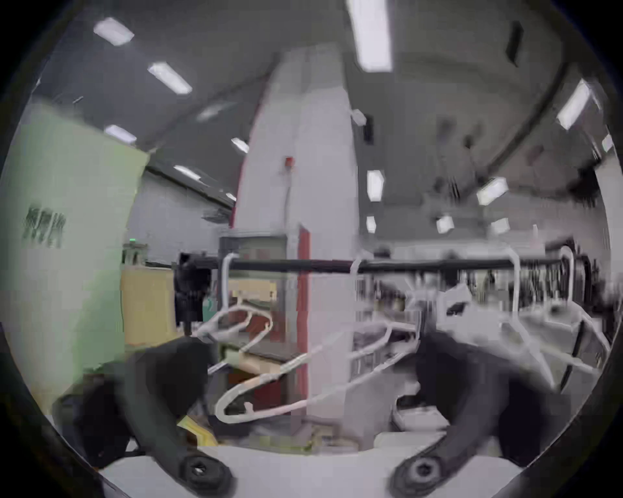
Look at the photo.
Quick one: point <263, 213> nearer the lens than point <216, 106>? Return a boolean.
Answer: true
Depth to point <271, 210>, please. (Unit: m) Number only.
Answer: 1.43
please estimate depth for point <309, 141>
(Unit: m) Number only.
Answer: 1.46
Along the viewing direction, how far away is point <407, 227>, in m? Number only.
Answer: 5.31
Find the real distance, not the image one, between point <473, 227> and point <433, 219>. (Unit: m) Number only.
Answer: 1.51
Depth of point <473, 227> from the viewer, in m? Number only.
Answer: 4.52
